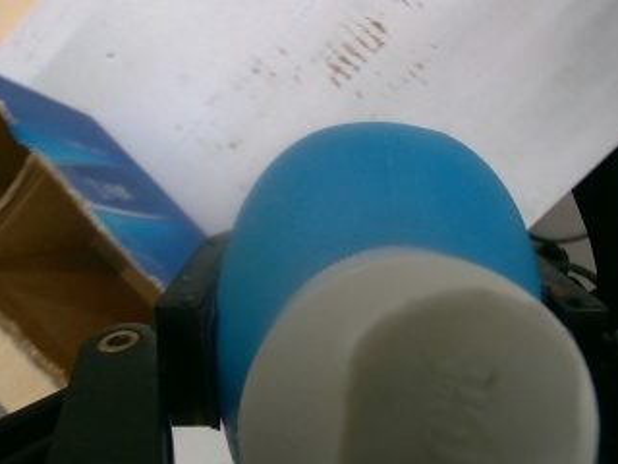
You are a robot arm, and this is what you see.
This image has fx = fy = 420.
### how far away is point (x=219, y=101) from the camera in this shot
~41.6 cm.

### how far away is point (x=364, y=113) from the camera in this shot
~40.5 cm.

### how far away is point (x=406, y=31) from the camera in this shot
~39.9 cm.

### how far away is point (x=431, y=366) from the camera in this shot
~5.7 cm.

